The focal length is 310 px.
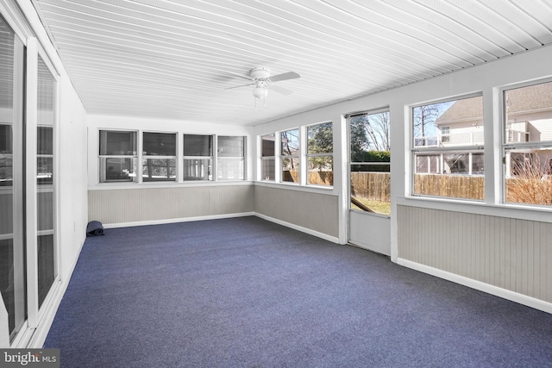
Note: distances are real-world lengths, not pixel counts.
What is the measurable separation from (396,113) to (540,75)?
1595 mm

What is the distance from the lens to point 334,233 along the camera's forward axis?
5383mm

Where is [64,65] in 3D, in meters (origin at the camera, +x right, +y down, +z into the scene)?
(-2.30, -1.29, 3.33)

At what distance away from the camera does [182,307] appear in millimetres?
2922

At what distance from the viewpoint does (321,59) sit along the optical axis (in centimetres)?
321

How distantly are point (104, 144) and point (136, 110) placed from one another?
1318mm

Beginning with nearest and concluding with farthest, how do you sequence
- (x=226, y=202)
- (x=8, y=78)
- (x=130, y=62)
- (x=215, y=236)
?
(x=8, y=78) < (x=130, y=62) < (x=215, y=236) < (x=226, y=202)

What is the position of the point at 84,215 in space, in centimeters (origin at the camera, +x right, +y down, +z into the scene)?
(-337, 55, 539)

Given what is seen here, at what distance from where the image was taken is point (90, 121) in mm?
6316

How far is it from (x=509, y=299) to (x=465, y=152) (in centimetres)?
162

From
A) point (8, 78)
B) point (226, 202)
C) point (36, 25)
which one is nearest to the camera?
point (8, 78)

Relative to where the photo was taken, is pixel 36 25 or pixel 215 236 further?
pixel 215 236

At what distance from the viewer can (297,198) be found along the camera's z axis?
6371 mm

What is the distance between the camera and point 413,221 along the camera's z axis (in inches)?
159

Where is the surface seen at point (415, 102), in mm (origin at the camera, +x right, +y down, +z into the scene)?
(1815, -1056, 3992)

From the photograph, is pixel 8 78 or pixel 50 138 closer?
pixel 8 78

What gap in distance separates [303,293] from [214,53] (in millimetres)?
2602

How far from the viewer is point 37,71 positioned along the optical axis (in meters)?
2.26

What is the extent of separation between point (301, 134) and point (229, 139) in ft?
8.11

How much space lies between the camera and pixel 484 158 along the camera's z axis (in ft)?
11.0

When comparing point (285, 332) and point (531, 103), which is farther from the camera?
point (531, 103)

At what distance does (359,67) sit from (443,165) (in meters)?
1.63

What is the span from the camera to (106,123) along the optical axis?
6457 mm
